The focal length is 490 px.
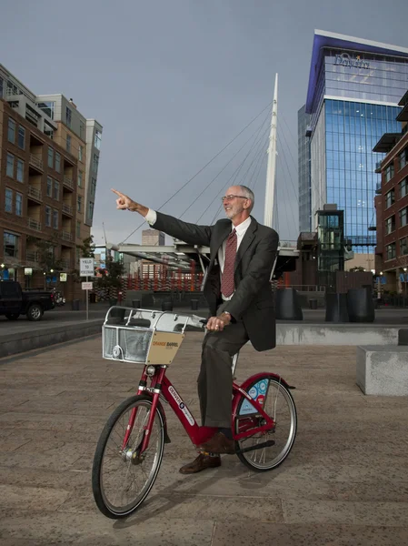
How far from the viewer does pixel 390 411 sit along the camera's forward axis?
5.20 m

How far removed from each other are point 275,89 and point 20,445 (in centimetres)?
3542

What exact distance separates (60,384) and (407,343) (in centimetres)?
488

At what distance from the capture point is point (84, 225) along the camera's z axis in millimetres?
62250

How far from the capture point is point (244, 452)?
3266mm

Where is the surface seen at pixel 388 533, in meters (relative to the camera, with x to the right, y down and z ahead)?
(0.93, 1.31, 2.49)

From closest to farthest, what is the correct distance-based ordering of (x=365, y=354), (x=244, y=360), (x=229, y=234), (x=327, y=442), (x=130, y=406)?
(x=130, y=406)
(x=229, y=234)
(x=327, y=442)
(x=365, y=354)
(x=244, y=360)

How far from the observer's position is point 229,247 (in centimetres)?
338

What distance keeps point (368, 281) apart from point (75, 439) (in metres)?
44.0

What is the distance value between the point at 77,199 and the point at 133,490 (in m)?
59.0

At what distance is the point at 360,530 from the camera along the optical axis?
252 cm

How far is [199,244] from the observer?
352 cm

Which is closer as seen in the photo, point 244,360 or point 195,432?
point 195,432

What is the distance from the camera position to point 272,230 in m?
3.38

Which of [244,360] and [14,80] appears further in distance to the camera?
[14,80]

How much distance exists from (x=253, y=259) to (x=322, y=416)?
255 cm

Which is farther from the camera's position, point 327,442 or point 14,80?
point 14,80

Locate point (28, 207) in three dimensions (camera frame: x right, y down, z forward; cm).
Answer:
(-1666, -626, 4694)

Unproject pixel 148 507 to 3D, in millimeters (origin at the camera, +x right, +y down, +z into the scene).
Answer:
(-316, 1334, 2816)

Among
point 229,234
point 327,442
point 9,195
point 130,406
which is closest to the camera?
point 130,406

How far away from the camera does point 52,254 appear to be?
4384 cm

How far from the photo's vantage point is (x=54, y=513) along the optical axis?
8.91 ft

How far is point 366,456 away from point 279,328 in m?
8.49
